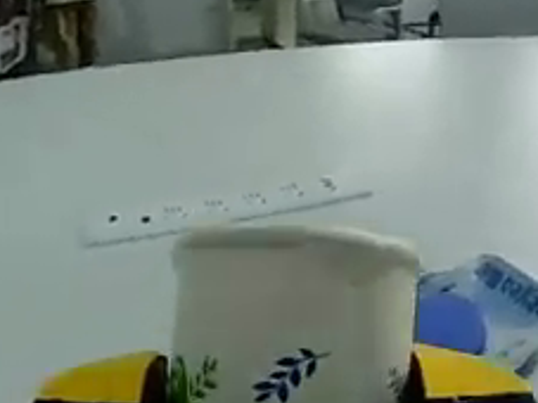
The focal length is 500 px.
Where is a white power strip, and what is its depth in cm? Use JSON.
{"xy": [122, 224], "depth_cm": 46.5}
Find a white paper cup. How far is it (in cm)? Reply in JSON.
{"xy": [297, 316], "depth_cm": 8.0}
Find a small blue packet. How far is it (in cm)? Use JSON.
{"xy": [522, 316], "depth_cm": 32.6}
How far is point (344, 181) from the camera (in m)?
0.554
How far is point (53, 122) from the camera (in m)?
0.701
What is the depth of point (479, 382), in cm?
8.5
